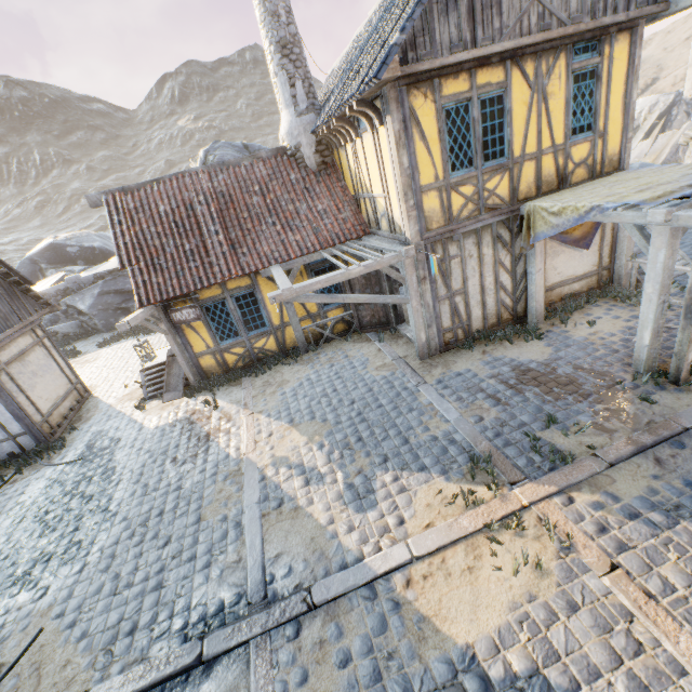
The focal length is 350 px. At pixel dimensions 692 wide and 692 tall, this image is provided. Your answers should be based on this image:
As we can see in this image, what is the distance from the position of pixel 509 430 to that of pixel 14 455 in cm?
1269

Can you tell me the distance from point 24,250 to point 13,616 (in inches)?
2167

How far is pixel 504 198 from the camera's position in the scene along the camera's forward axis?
7.82m

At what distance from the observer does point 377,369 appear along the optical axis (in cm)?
908

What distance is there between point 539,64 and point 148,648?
463 inches

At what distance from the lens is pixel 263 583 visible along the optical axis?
16.0 ft

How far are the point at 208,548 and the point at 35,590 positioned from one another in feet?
9.85

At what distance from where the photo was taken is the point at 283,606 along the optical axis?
14.7ft

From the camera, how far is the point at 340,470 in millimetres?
6344

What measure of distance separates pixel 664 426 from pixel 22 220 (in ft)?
270

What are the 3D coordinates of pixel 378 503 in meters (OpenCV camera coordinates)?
(0.53, 2.52, 5.54)

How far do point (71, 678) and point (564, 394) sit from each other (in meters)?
8.67

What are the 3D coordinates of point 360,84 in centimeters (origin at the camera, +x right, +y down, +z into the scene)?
(26, -469, 622)

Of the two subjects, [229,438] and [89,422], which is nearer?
[229,438]

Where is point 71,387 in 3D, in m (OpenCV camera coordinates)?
(-9.13, 1.39, 11.52)

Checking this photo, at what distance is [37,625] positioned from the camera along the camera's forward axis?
17.0ft

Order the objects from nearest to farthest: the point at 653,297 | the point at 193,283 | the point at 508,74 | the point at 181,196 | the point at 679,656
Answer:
the point at 679,656 → the point at 653,297 → the point at 508,74 → the point at 193,283 → the point at 181,196

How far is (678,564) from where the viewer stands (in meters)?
3.89

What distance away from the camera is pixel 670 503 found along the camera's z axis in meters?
4.47

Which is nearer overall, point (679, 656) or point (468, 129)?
point (679, 656)

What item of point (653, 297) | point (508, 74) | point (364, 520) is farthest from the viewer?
point (508, 74)

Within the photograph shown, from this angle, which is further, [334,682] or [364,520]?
[364,520]

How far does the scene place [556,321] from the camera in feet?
29.4
